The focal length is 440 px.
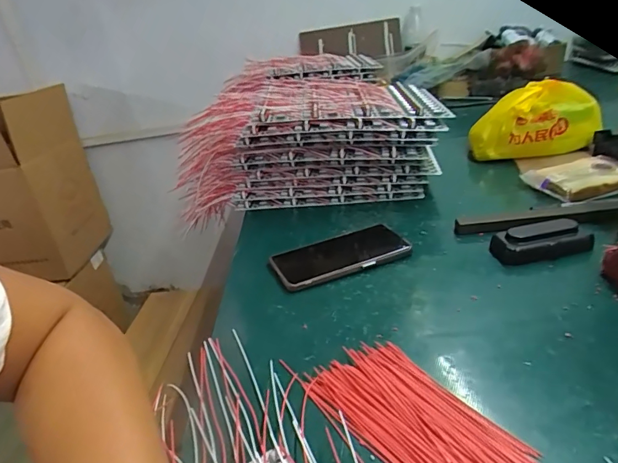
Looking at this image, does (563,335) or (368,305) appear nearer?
(563,335)

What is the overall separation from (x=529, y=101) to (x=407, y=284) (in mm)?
421

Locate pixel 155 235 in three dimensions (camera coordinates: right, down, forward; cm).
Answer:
(-57.3, 1.3, 164.2)

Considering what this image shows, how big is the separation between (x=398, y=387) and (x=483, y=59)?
869mm

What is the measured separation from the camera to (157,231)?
1.63 meters

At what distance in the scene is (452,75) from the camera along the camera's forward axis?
103.4cm

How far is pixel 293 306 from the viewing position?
463 millimetres

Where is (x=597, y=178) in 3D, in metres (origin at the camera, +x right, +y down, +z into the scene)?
(0.393, -0.072, 0.599)

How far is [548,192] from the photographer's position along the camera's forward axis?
0.60 meters

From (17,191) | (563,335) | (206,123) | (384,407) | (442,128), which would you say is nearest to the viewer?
(384,407)

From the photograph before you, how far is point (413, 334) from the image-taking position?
16.15 inches

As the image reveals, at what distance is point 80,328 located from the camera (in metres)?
0.30

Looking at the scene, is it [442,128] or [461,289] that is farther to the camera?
[442,128]

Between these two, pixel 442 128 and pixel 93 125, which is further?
pixel 93 125

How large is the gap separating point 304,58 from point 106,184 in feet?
2.75

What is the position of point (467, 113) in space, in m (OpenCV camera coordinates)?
(0.361, -0.268, 1.002)

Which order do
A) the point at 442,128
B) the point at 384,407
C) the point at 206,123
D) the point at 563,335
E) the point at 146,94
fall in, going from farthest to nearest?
the point at 146,94 > the point at 206,123 > the point at 442,128 > the point at 563,335 > the point at 384,407

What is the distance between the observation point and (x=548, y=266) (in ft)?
1.60

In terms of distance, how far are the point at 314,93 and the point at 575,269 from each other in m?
0.47

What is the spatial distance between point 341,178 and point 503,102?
31.7cm

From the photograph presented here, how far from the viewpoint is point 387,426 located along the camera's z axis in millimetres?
322

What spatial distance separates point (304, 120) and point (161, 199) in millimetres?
1029

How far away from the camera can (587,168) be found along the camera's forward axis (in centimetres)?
61.5
